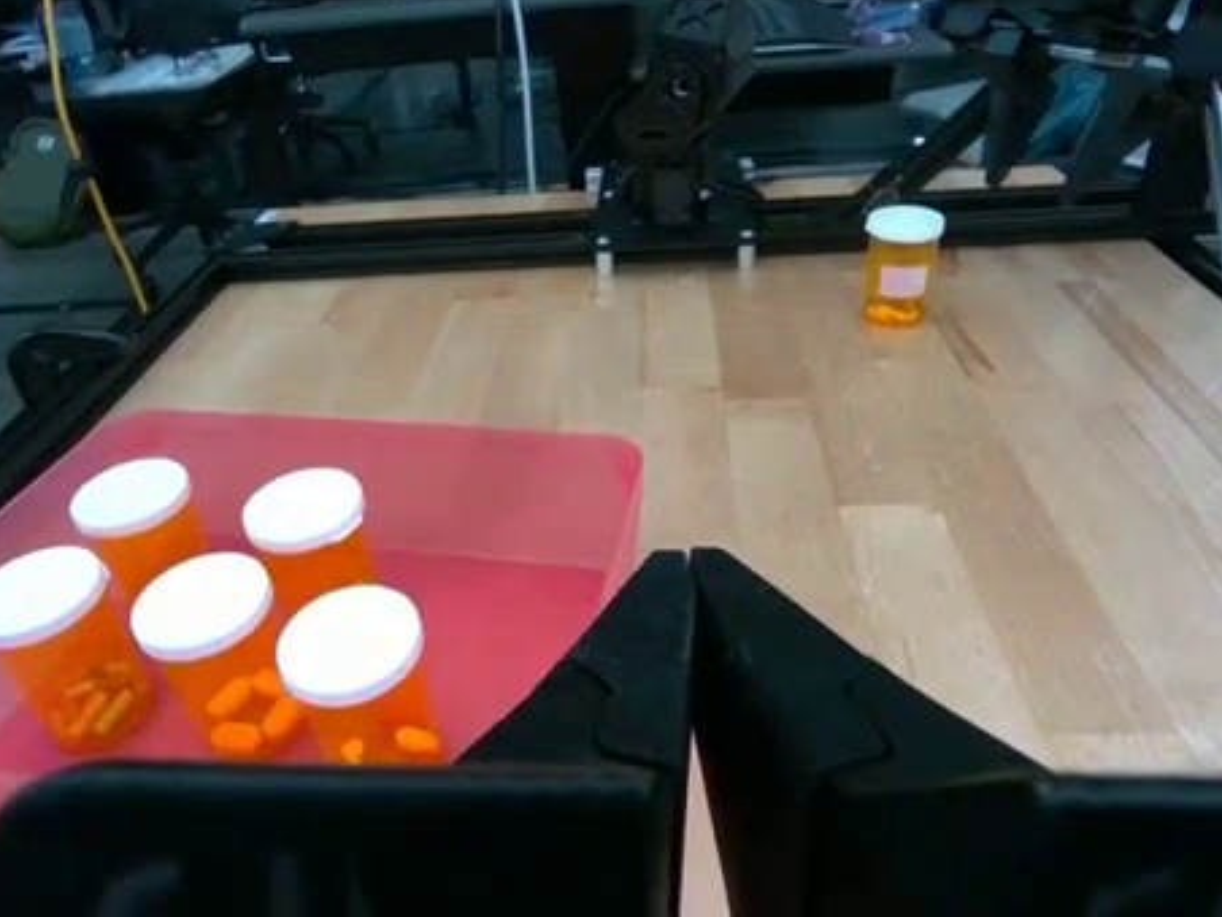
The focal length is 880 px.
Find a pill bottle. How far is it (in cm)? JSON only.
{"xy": [41, 618], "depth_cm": 30.2}
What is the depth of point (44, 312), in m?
2.467
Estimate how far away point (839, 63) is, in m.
0.922
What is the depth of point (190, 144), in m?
2.588
